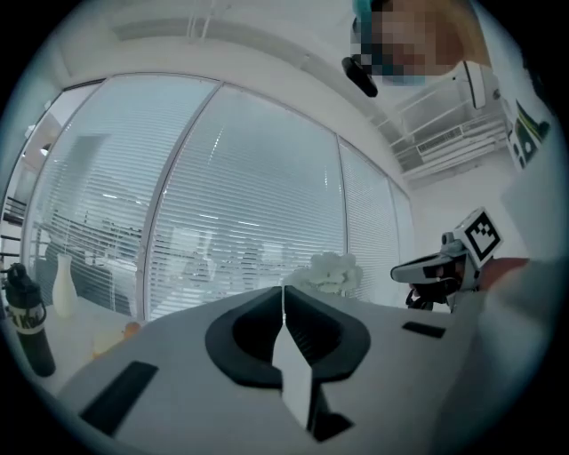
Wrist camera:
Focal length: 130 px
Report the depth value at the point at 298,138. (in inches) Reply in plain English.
The camera is separated from the point at 298,138 by 34.4 inches.
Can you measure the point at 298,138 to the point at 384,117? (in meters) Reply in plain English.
In the real scene, the point at 298,138 and the point at 384,117 are separated by 2.172 meters, point to point.
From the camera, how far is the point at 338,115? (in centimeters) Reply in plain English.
In this image, the depth of the point at 338,115 is roughly 128.6 centimeters.
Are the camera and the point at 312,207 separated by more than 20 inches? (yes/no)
Yes
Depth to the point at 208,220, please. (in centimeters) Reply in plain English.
The camera sees the point at 208,220 at a depth of 52.8 centimeters.
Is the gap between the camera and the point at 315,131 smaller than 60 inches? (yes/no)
Yes
